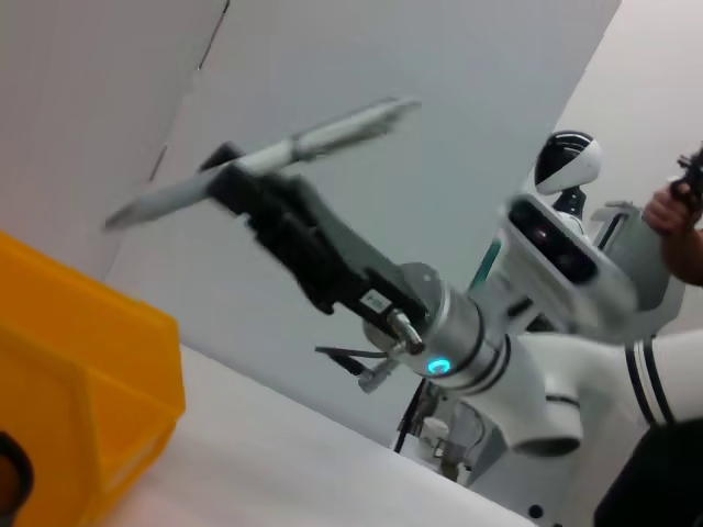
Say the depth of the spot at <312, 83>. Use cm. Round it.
That's 77 centimeters.
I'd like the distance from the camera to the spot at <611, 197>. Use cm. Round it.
About 254 centimeters.
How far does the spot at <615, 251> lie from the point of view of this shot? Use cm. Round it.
195 centimeters from the camera.
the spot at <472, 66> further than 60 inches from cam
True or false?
false
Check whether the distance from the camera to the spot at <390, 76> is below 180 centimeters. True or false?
true
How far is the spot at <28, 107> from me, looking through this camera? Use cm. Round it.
Estimated at 52 centimeters.
